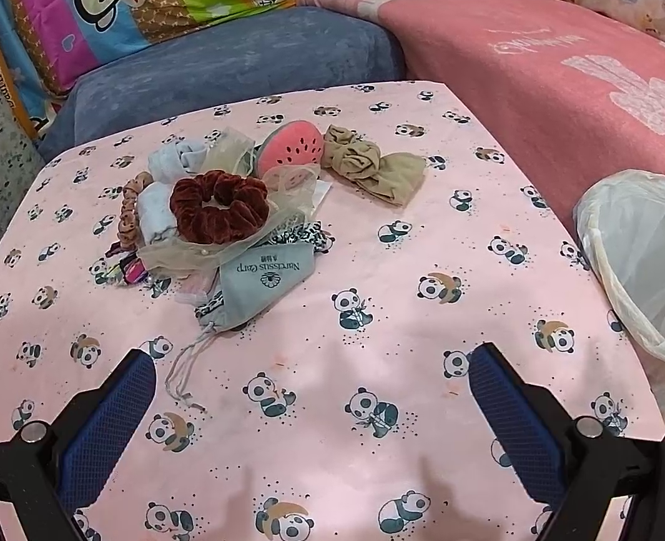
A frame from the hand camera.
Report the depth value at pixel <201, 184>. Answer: 306 mm
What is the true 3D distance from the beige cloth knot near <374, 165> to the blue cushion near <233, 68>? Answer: 486 mm
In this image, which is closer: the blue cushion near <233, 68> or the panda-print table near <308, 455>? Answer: The panda-print table
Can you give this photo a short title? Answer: Hair accessories on a panda-print tablecloth
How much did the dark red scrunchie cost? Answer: I can't tell the scrunchie's price from a photo.
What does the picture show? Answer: My two gripper fingers are over a pink panda-print surface holding a pile of scrunchies, cloth items and a small drawstring pouch, with a pink-covered seat and a lined bin nearby.
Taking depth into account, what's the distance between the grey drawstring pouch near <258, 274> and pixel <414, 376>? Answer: 137 mm
